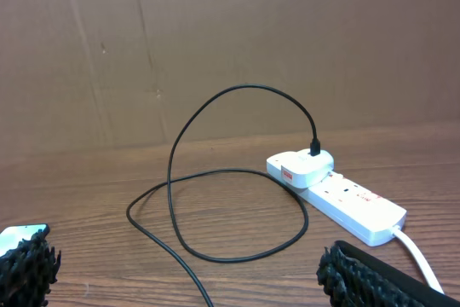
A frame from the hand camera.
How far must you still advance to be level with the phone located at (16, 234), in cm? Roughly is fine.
25cm
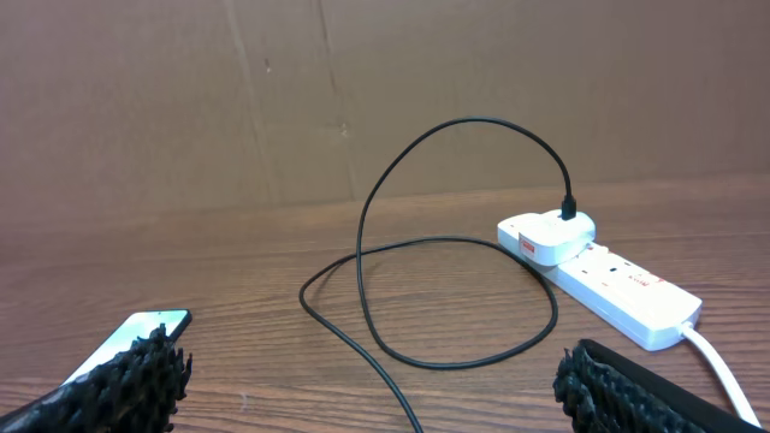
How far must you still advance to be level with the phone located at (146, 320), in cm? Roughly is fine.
26cm
